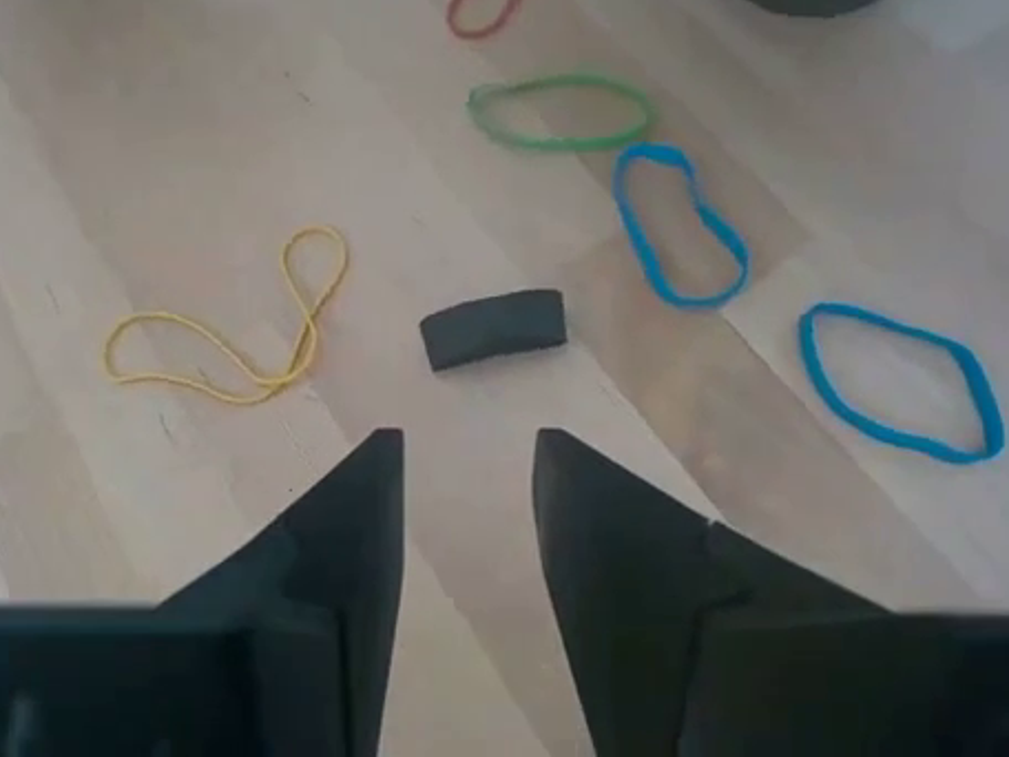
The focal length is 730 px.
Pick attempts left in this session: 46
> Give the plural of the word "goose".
The plural is "geese".
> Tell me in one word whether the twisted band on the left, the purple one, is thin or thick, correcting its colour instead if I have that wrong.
Yellow
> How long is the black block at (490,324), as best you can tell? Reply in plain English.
5.1 centimeters.
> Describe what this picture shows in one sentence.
A dark two-fingered gripper points at a small black block on a pale wooden surface, with several colourful rubber bands lying around it.
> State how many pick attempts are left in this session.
There are 46 pick attempts left.
